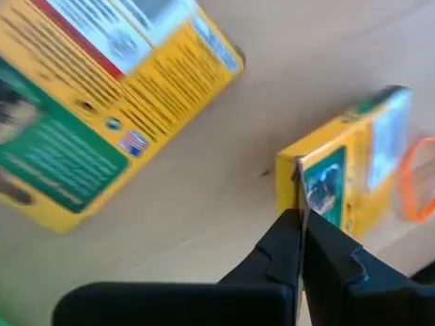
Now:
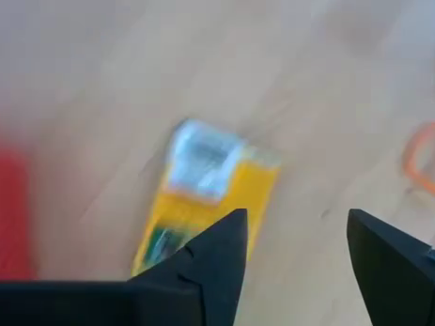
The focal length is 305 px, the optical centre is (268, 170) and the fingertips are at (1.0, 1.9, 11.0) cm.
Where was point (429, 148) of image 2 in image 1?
[420, 161]
